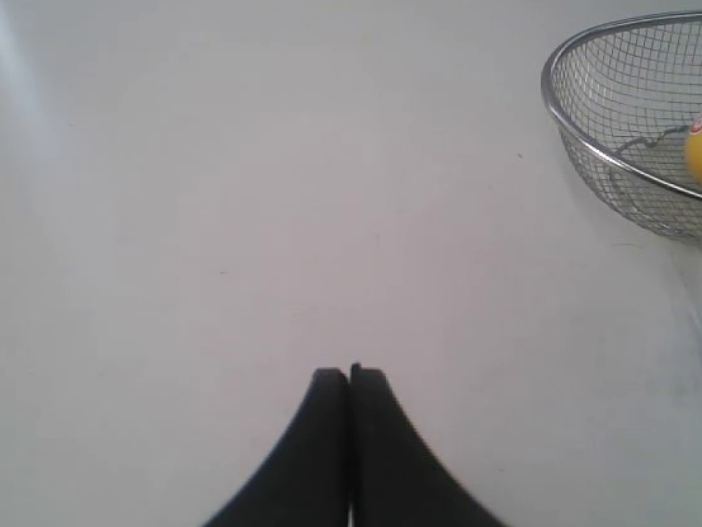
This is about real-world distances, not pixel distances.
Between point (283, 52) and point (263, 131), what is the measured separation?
121 millimetres

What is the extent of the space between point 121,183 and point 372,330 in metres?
0.189

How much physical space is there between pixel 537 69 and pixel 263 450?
14.92 inches

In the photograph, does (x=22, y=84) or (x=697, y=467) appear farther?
(x=22, y=84)

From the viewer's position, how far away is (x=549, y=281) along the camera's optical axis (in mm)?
320

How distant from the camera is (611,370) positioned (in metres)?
0.279

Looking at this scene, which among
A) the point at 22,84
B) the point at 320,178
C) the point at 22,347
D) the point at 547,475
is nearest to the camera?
the point at 547,475

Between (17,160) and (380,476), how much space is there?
0.389 metres

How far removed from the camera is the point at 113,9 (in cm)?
57.5

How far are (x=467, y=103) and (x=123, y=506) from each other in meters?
0.346

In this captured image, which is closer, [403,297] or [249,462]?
[249,462]

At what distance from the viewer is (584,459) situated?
246 mm

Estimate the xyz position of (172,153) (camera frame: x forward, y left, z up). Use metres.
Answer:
(0.402, 0.116, 0.072)

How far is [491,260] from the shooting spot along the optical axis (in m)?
0.331

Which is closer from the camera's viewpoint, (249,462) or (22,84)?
(249,462)

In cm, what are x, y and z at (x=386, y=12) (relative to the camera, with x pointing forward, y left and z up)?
(57.2, -3.3, 23.1)

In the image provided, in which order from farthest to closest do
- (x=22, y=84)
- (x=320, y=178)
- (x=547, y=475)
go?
(x=22, y=84) > (x=320, y=178) > (x=547, y=475)

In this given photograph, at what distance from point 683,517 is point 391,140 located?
10.64 inches

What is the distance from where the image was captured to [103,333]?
288 millimetres

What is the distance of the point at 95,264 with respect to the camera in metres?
0.323

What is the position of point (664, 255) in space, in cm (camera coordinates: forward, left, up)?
(33.7, -16.6, 0.4)

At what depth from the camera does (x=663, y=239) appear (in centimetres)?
34.8

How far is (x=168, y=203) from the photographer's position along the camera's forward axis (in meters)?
0.363
